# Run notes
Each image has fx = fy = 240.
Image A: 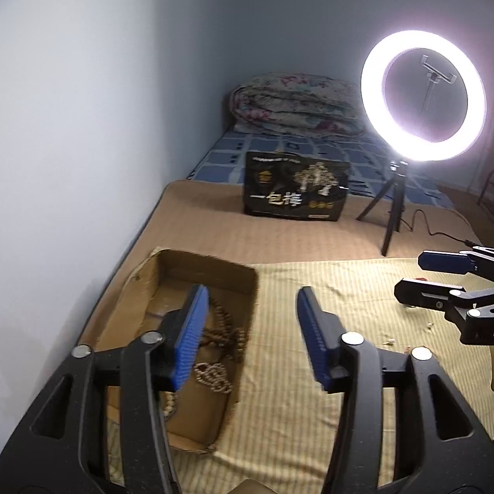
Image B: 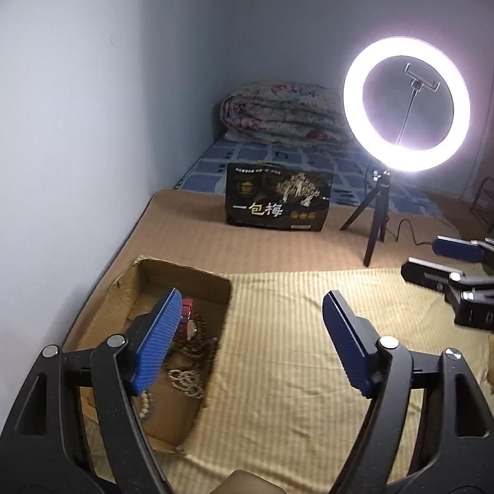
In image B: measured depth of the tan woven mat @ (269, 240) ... 537mm
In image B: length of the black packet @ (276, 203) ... 237mm
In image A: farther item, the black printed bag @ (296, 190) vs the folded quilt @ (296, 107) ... the folded quilt
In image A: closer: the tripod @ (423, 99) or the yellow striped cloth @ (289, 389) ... the yellow striped cloth
